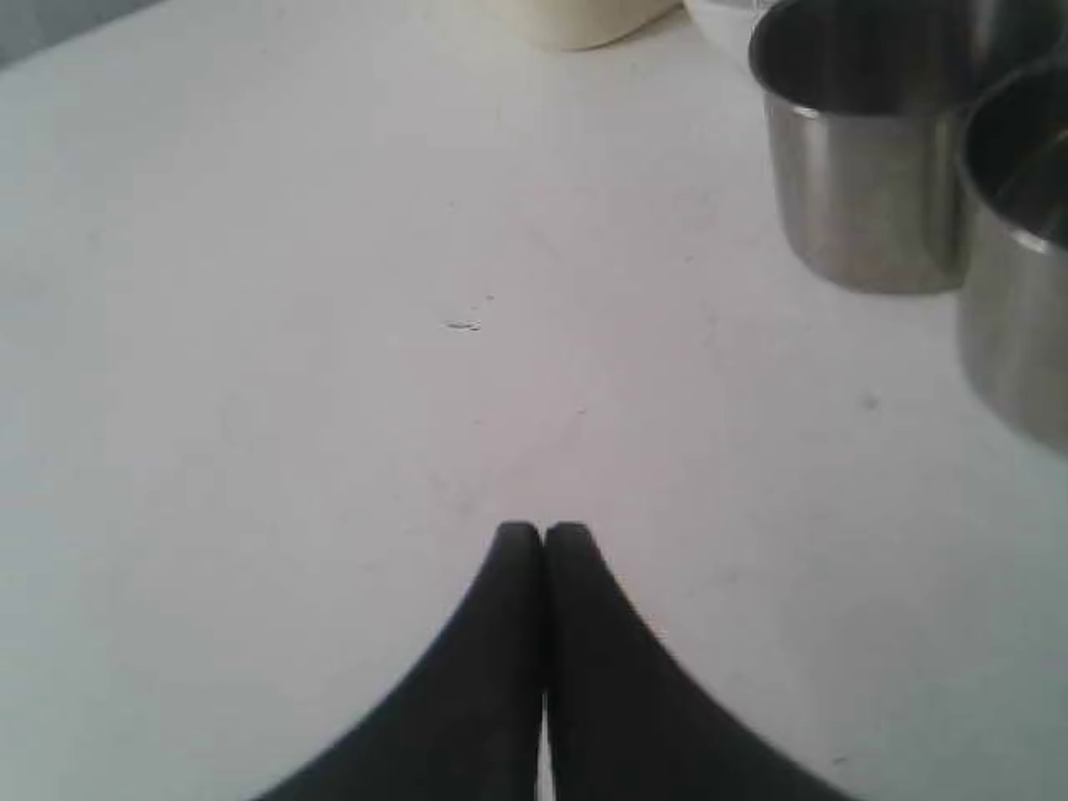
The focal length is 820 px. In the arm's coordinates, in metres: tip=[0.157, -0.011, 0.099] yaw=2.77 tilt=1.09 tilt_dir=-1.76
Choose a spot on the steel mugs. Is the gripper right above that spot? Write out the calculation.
Steel mugs: at (858, 151)
Going straight down, the gripper lands at: (674, 762)
Offset right in the image ≈ 0.073 m
Offset up in the image ≈ 0.130 m
Image right, in the arm's axes = (cos(yaw), sin(yaw)) = (cos(2.77), sin(2.77)) = (-0.932, 0.363)
Image up, in the arm's axes = (-sin(yaw), cos(yaw)) = (-0.363, -0.932)
Move = offset right * image right + offset up * image up = 0.073 * (-0.932, 0.363) + 0.130 * (-0.363, -0.932) = (-0.115, -0.095) m
Goal = tip + move = (0.157, -0.011) + (-0.115, -0.095) = (0.042, -0.106) m
Length of the move = sqrt((-0.115)^2 + (-0.095)^2) = 0.149 m
Lined up (within 0.02 m)? 0.149 >= 0.02, so no
